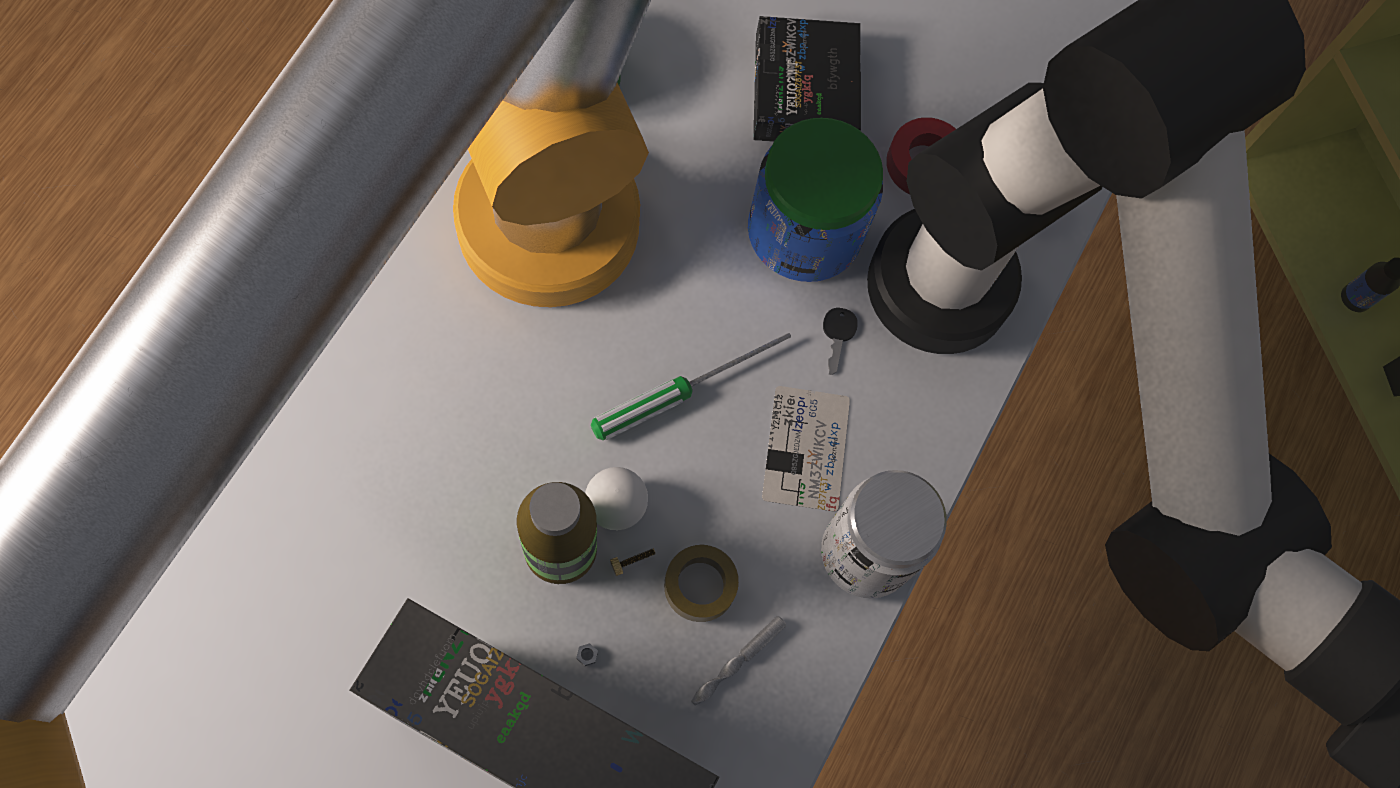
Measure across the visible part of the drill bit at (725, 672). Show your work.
Actual size ≈ 8.1 cm
Endpoints: (693, 703), (782, 620)
Size in pixels = √((782 − 693)² + (703 − 620)²) = 122 px
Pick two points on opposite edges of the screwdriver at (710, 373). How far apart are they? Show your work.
Actual size ≈ 16.0 cm
Endpoints: (593, 432), (790, 335)
Size in pixels = √((790 − 593)² + (432 − 335)²) = 220 px
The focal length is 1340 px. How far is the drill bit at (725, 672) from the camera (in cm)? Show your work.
Distance from the camera = focal length × actual size ÷ size in pixels = 1340 × 8.1 ÷ 122 = 89.0 cm
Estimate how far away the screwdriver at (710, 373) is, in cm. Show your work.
Distance from the camera = focal length × actual size ÷ size in pixels = 1340 × 16.0 ÷ 220 = 97.5 cm
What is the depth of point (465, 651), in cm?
73.1
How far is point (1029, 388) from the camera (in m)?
1.98
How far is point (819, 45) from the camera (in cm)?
102.5
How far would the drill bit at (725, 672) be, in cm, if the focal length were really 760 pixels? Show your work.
Distance from the camera = focal length × actual size ÷ size in pixels = 760 × 8.1 ÷ 122 = 50.5 cm
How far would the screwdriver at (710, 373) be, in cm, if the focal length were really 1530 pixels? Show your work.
Distance from the camera = focal length × actual size ÷ size in pixels = 1530 × 16.0 ÷ 220 = 111.3 cm
